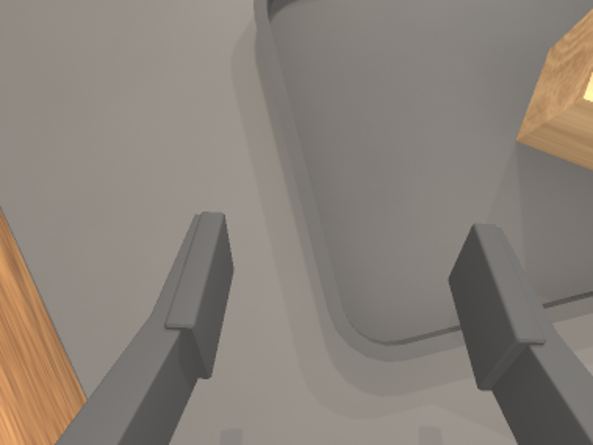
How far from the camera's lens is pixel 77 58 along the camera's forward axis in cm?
17.7

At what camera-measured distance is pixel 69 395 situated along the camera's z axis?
0.216 meters

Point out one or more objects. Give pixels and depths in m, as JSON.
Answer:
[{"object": "tray", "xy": [449, 105], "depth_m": 0.159}]

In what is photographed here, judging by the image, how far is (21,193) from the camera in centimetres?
17.3

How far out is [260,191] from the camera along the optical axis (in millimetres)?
165

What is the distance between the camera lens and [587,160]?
14.6 cm

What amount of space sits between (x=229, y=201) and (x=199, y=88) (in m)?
0.052

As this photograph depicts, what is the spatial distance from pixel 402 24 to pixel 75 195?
159mm

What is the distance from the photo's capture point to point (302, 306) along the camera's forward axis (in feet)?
0.523

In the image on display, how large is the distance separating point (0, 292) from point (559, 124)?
0.864ft

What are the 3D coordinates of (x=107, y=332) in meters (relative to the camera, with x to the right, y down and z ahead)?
(-0.076, 0.044, 0.165)

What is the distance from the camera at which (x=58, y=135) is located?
0.573 feet

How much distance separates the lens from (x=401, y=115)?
16.0 centimetres

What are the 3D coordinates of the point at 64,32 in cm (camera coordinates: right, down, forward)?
(-10.6, -8.7, 17.9)
